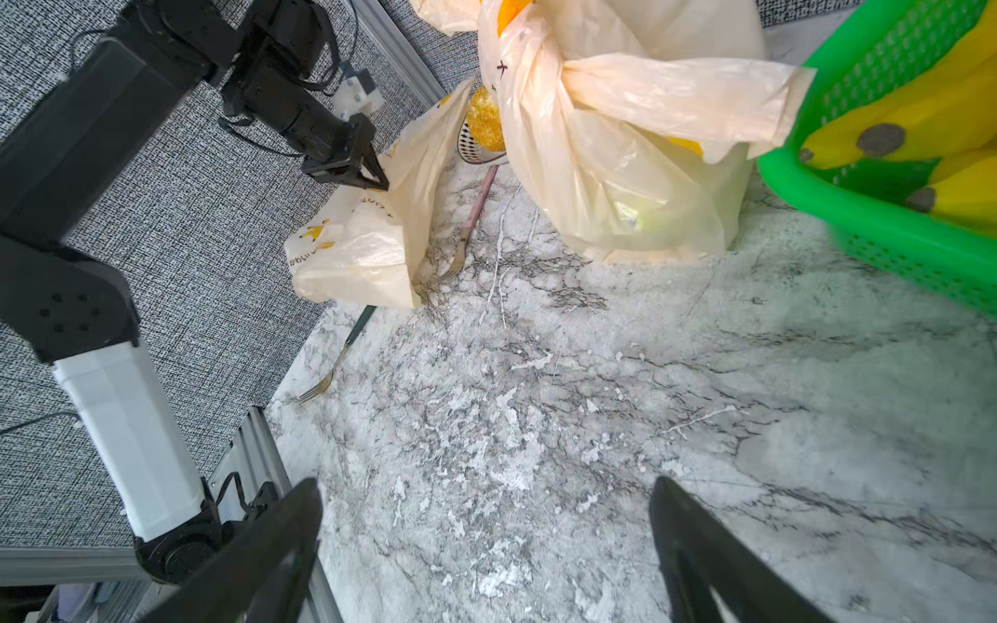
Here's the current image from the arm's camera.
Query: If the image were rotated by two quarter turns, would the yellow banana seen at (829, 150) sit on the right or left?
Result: Left.
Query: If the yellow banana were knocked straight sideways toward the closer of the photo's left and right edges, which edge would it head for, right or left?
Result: Right.
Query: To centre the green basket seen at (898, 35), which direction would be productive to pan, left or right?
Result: Right.
